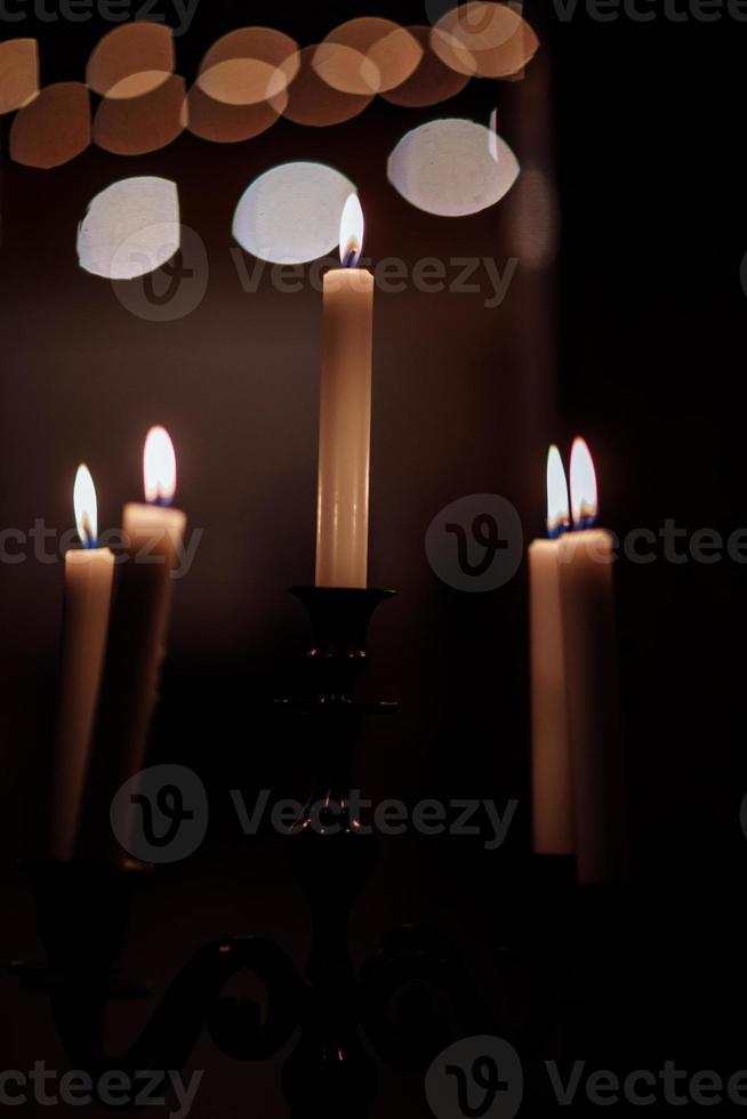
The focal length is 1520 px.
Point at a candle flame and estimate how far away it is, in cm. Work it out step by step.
Location: (556, 496)
Endpoints: (553, 444), (559, 536)
Apparent span = √((559 − 553)² + (536 − 444)²) = 92 px
True span ≈ 4.5 cm
Distance = focal length × true span ÷ apparent span = 1520 × 4.5 ÷ 92 = 74.3 cm
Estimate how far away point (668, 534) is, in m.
1.07
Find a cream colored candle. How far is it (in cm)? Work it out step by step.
Location: (593, 683)
Endpoints: (579, 440), (603, 878)
Apparent span = √((603 − 579)² + (878 − 440)²) = 439 px
True span ≈ 18.9 cm
Distance = focal length × true span ÷ apparent span = 1520 × 18.9 ÷ 439 = 65.4 cm
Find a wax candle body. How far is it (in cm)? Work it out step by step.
Location: (130, 666)
Endpoints: (96, 861), (158, 508)
Apparent span = √((158 − 96)² + (861 − 508)²) = 358 px
True span ≈ 14.5 cm
Distance = focal length × true span ÷ apparent span = 1520 × 14.5 ÷ 358 = 61.6 cm
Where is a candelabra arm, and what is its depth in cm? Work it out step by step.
Location: (183, 1005)
Endpoints: (39, 930), (286, 1039)
Apparent span = √((286 − 39)² + (1039 − 930)²) = 270 px
True span ≈ 11.4 cm
Distance = focal length × true span ÷ apparent span = 1520 × 11.4 ÷ 270 = 64.2 cm
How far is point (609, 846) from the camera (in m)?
0.64
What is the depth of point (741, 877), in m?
0.98
